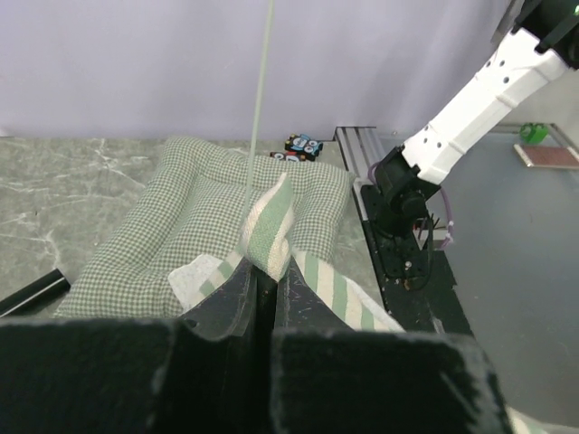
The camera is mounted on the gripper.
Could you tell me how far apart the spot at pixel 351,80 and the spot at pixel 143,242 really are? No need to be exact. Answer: approx. 504 mm
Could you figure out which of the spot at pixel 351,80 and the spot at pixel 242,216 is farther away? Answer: the spot at pixel 351,80
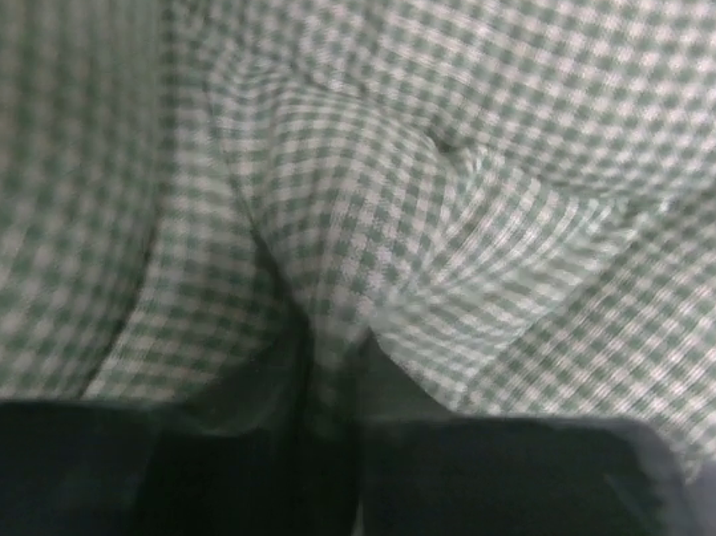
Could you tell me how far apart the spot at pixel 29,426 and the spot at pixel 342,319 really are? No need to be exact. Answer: approx. 79 mm
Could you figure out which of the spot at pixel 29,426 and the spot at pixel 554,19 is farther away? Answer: the spot at pixel 554,19
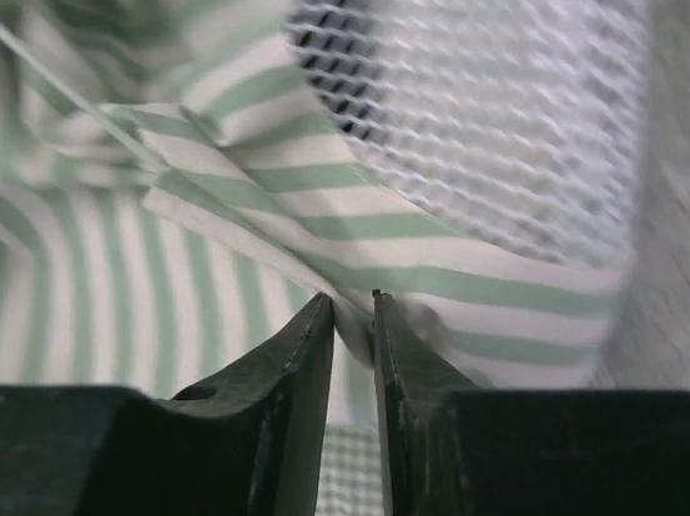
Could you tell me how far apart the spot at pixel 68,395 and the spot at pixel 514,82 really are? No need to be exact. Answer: approx. 140 mm
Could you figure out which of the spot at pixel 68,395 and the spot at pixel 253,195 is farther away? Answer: the spot at pixel 253,195
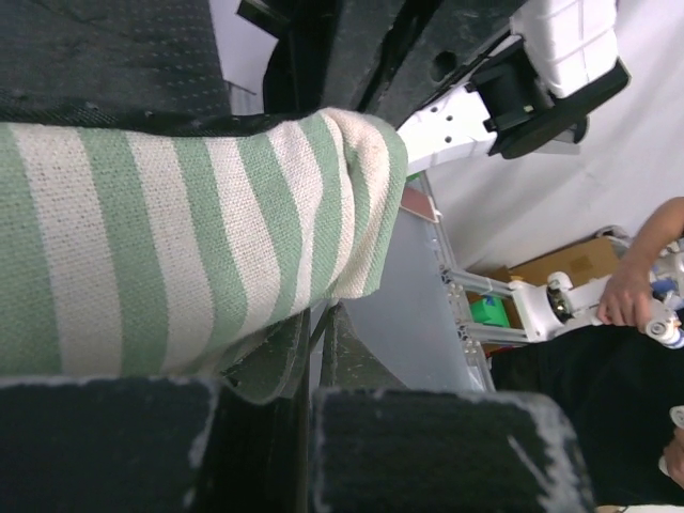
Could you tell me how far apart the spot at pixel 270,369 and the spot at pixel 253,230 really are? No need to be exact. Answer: approx. 33 mm
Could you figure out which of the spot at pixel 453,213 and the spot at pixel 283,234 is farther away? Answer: the spot at pixel 453,213
